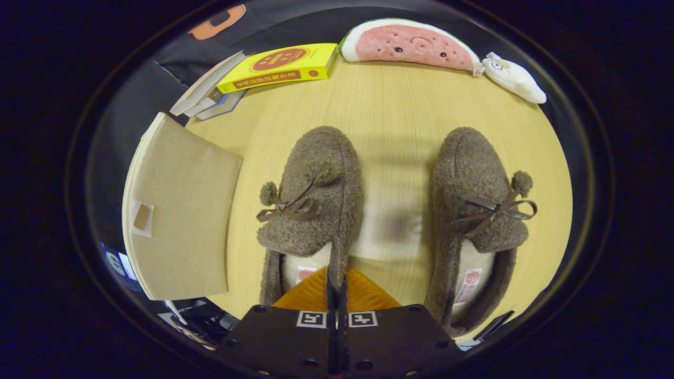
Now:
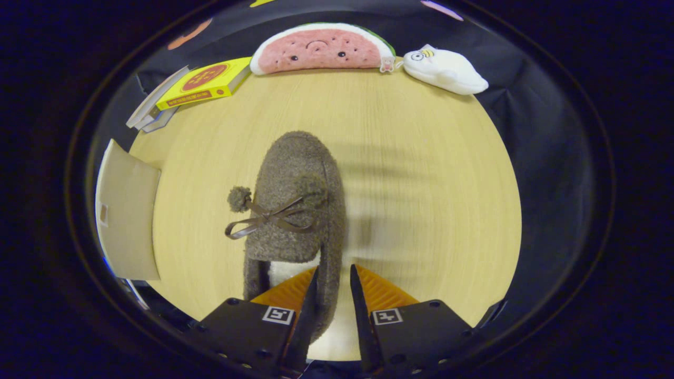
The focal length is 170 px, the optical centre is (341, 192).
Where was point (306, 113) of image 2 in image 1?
[437, 107]
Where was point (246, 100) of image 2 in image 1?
[356, 85]
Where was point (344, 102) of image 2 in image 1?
[463, 102]
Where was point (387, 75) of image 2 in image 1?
[476, 78]
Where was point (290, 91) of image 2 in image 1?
[406, 83]
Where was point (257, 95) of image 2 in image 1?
[367, 81]
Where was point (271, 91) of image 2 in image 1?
[383, 79]
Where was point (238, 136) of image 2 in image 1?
[370, 121]
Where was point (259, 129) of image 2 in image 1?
[395, 117]
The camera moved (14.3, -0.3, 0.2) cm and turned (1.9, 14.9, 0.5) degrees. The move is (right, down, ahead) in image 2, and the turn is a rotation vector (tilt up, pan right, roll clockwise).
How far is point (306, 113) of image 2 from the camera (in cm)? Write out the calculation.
Match in image 1: (437, 107)
Lens distortion: too large to triangulate
Estimated depth: about 22.9 cm
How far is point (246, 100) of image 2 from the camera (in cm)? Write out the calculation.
Match in image 1: (356, 85)
Lens distortion: too large to triangulate
Estimated depth: about 24.0 cm
